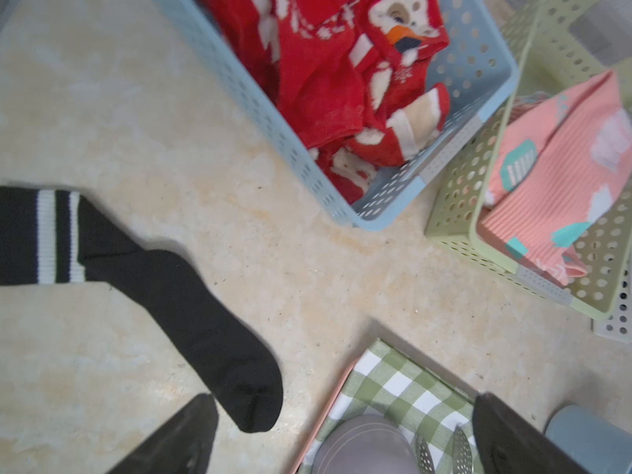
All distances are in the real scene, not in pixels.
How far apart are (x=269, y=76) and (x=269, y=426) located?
284 millimetres

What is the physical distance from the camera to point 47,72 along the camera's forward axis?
0.235 metres

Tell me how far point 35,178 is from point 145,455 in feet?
0.840

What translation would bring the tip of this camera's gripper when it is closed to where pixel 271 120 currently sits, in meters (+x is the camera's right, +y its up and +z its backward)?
(-0.039, 0.133, -0.106)

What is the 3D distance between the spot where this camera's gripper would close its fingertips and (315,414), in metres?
0.207

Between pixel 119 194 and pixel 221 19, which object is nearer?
pixel 221 19

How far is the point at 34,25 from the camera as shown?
0.237 metres

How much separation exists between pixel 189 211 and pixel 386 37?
0.222m

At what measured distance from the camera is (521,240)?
0.848ft

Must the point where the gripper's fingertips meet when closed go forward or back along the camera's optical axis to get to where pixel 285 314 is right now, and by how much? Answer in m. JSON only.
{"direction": "forward", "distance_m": 0.171}

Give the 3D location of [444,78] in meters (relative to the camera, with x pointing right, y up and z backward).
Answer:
(0.142, 0.161, -0.287)

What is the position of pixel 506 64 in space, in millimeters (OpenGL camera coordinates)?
(174, 147, -235)

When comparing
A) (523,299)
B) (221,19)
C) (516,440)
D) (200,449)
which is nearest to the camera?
(516,440)

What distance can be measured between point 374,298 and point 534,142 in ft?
0.728

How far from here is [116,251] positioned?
0.233 metres

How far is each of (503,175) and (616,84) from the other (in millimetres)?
122

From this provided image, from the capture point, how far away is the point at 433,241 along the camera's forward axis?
293 millimetres

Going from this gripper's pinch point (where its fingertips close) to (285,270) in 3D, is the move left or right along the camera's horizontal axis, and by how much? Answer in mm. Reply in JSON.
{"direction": "left", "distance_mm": 37}

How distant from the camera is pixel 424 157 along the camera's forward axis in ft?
0.780

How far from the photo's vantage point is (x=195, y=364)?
23.7cm

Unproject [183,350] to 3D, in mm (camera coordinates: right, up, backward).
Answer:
(-115, -93, -237)

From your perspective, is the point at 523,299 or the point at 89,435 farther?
the point at 523,299

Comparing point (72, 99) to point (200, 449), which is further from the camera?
point (72, 99)

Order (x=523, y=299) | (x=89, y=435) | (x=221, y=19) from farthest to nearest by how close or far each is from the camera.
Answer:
(x=523, y=299), (x=89, y=435), (x=221, y=19)

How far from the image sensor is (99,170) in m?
0.237

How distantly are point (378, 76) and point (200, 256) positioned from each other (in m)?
0.216

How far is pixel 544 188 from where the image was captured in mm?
256
